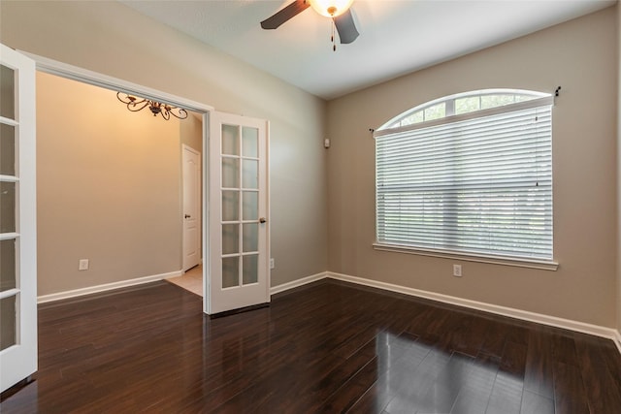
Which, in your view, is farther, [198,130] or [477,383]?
[198,130]

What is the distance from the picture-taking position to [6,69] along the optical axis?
1.68 meters

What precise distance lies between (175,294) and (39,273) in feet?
4.77

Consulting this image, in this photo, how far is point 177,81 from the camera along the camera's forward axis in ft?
8.57

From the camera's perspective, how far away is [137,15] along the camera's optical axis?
2.36m

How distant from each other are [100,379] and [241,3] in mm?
2946

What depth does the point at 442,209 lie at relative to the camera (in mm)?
3205

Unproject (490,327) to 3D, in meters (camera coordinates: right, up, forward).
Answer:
(1.66, -1.11, 2.51)

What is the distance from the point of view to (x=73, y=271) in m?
3.33

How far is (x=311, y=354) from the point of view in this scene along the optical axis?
206 cm

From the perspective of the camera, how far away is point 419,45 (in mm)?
2779

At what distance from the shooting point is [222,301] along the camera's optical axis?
2836 millimetres

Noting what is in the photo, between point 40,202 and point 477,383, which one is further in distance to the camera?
point 40,202

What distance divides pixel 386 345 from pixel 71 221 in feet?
12.7

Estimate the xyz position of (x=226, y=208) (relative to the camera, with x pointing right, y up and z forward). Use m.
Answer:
(-0.91, -0.02, 2.95)

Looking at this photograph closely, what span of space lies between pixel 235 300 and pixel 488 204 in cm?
290

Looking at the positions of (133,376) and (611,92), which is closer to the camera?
(133,376)

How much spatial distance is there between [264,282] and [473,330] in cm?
213

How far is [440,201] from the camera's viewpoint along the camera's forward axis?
127 inches

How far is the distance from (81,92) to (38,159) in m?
0.98

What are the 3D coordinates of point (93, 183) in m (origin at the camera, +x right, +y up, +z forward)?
(-2.83, 0.30, 3.54)

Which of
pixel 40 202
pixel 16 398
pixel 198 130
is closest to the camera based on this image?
pixel 16 398

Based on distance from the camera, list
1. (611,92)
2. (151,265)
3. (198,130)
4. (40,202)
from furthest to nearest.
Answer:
(198,130)
(151,265)
(40,202)
(611,92)
